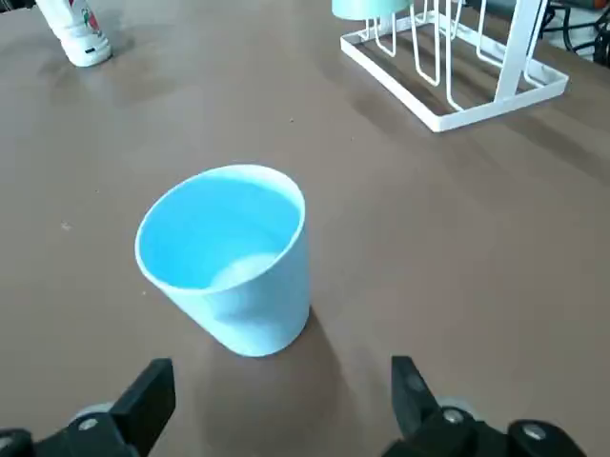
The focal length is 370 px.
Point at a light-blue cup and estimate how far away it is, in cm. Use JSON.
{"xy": [221, 242], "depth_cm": 21.2}
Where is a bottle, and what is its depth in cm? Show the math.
Position in the image: (71, 18)
Opposite edges: (58, 37), (94, 16)
Apparent size = sqrt((94 - 58)**2 + (37 - 16)**2) = 42 px
Real size ~ 6.1 cm
Depth = focal length * real size / apparent size = 370 * 6.1 / 42 = 53.7 cm
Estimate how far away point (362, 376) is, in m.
0.19
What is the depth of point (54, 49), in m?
0.66
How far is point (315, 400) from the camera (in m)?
0.19
